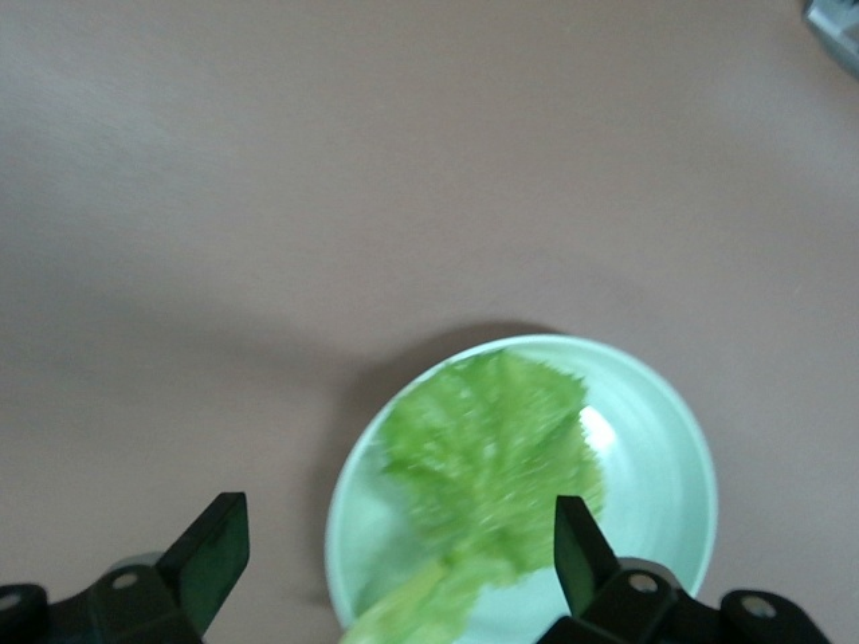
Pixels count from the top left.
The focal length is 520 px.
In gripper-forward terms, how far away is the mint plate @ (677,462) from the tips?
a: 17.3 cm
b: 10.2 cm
b: 10.2 cm
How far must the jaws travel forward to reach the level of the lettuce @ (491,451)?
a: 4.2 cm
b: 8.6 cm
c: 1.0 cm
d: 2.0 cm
b: 8.6 cm
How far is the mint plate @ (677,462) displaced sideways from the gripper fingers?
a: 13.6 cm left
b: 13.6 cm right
b: 13.6 cm right
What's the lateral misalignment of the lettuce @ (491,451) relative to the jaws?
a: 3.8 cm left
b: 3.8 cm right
b: 3.8 cm right
